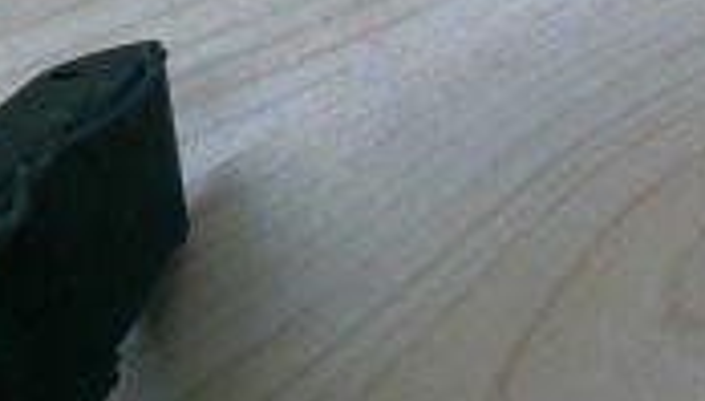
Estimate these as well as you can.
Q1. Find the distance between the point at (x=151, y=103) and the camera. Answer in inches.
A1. 3.4

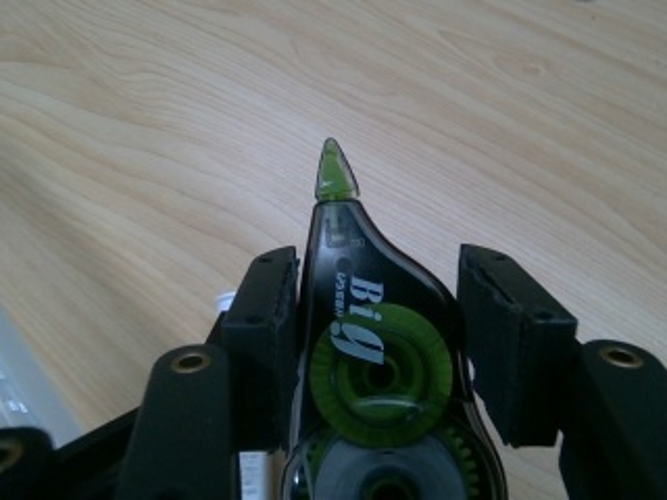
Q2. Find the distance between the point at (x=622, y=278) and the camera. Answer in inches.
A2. 8.3

